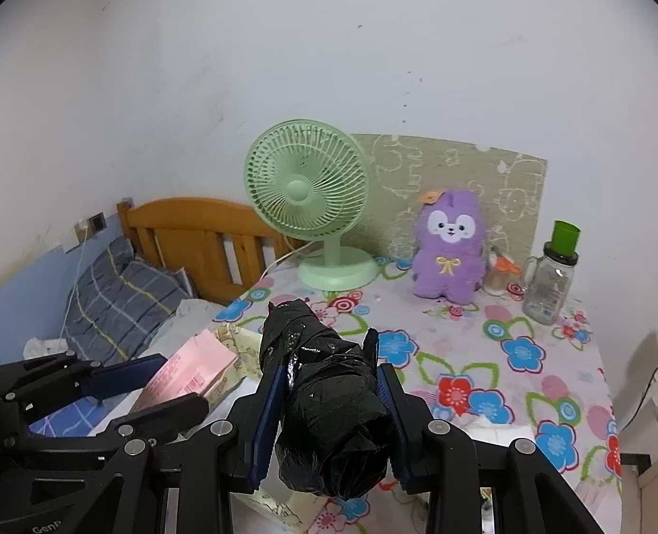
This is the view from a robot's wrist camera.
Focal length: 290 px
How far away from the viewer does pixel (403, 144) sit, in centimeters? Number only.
56.2
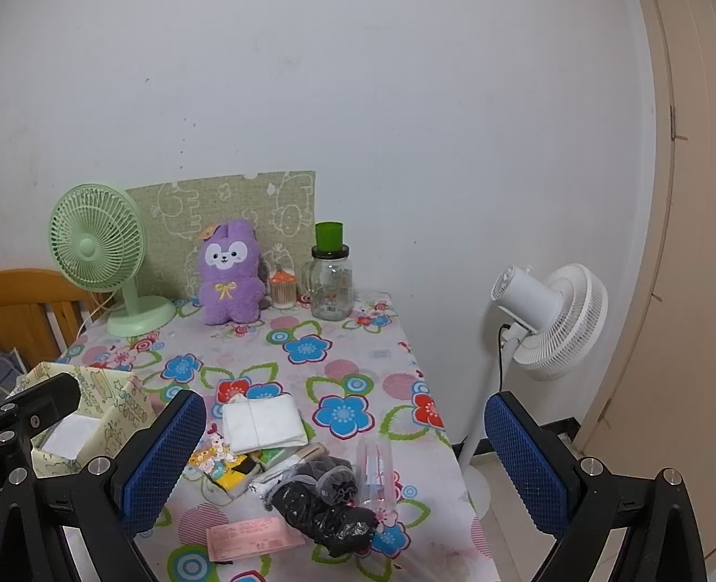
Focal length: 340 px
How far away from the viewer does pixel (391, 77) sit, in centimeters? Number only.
61.7
